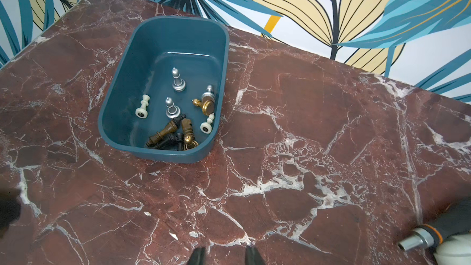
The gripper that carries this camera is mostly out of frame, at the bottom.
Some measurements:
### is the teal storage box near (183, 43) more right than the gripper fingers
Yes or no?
no

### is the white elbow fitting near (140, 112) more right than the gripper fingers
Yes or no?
no

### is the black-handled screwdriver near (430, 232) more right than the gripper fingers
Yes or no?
yes

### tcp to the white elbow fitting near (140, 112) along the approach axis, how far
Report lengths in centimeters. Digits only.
23.8

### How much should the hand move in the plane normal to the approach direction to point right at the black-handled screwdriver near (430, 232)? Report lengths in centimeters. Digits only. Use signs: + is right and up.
[26.7, -10.2]

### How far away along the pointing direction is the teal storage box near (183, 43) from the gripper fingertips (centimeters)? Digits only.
34.5

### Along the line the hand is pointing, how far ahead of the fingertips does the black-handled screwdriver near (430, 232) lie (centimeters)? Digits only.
10.6

